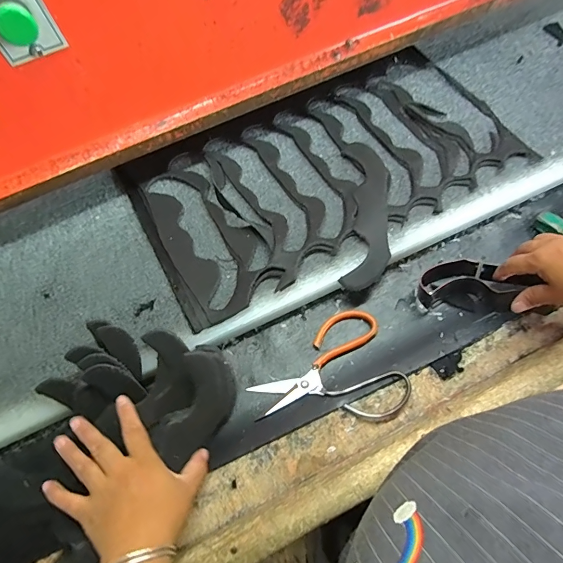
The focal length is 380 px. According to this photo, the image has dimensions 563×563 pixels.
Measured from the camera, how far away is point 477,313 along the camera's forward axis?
49.4cm

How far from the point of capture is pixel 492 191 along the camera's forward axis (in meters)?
0.544

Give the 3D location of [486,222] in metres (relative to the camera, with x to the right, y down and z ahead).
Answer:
(0.307, -0.088, 0.563)

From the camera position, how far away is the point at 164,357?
0.464m

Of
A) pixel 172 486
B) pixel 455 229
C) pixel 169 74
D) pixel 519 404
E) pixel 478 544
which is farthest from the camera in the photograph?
pixel 455 229

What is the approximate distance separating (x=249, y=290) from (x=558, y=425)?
0.346 m

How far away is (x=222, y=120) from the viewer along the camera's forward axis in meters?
0.529

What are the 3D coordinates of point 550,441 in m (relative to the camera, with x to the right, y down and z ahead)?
(0.160, 0.095, 0.224)

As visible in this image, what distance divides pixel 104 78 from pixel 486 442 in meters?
0.518

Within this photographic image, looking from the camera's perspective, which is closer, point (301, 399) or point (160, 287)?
point (301, 399)

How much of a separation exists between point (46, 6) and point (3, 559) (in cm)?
57.5

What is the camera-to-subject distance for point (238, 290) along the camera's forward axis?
49.9 centimetres

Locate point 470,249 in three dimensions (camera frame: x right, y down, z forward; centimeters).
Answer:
(27.5, -4.7, 54.7)

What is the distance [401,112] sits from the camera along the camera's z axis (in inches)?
23.63

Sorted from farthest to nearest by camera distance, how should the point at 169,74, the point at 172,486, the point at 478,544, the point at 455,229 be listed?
1. the point at 455,229
2. the point at 169,74
3. the point at 172,486
4. the point at 478,544

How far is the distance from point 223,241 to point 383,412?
12.11 inches

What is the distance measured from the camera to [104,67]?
426mm

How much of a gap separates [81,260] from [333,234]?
35.8cm

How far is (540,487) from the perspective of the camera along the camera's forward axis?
194 millimetres

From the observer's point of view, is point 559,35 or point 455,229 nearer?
point 455,229

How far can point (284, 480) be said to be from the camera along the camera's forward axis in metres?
0.428

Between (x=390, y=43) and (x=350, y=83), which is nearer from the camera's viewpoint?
(x=390, y=43)

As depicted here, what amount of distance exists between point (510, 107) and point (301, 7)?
1.202ft
